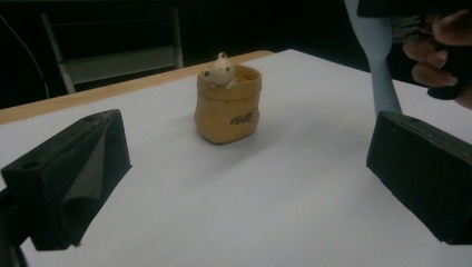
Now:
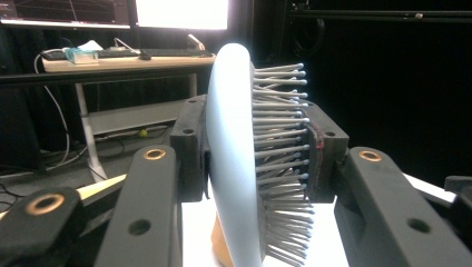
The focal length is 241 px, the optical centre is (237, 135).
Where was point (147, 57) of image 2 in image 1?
out of view
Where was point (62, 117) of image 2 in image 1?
[36, 64]
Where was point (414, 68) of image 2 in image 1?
out of view
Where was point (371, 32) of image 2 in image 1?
out of view
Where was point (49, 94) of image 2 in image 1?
[16, 36]
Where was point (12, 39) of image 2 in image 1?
out of view
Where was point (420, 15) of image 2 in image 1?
out of view
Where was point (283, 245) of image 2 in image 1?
out of view
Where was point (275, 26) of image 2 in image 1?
out of view
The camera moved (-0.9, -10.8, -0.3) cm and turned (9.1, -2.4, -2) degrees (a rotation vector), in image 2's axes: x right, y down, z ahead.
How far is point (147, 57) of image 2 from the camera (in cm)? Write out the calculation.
Same point in image 1: out of view, so can't triangulate
Depth ≈ 123.8 cm
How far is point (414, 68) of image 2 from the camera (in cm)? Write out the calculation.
Same point in image 1: out of view, so can't triangulate
Depth ≈ 104.3 cm
